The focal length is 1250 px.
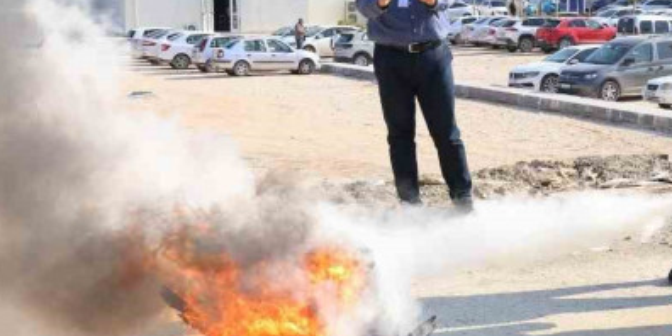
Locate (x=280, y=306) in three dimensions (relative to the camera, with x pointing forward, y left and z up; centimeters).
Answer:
(474, 21, -53)

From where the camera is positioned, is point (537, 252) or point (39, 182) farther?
point (537, 252)

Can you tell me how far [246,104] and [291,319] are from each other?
2649cm

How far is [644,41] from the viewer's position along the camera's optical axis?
3168 centimetres

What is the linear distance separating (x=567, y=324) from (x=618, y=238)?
227 cm

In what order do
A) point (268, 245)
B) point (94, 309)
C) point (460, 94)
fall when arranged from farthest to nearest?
point (460, 94)
point (94, 309)
point (268, 245)

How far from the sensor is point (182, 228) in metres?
5.41

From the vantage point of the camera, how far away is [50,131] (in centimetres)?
609

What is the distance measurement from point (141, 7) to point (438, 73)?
5644 cm

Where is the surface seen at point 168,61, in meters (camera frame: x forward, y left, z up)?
(45.61, 6.01, 3.82)

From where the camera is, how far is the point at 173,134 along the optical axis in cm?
639

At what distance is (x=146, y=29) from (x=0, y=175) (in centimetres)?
4769

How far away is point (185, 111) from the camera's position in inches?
1148

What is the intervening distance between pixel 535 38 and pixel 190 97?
25.7 m

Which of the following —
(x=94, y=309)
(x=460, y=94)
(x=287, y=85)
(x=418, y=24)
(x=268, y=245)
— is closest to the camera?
(x=268, y=245)

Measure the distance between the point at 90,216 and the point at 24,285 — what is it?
0.45 m

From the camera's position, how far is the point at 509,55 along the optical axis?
5553cm

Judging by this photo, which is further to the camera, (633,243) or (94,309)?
(633,243)

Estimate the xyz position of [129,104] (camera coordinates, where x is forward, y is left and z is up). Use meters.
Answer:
(6.76, 1.10, 0.34)

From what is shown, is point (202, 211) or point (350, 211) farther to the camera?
point (350, 211)

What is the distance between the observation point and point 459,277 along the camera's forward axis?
8.24m

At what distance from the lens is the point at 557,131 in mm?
20423

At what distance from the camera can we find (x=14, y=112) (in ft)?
20.1
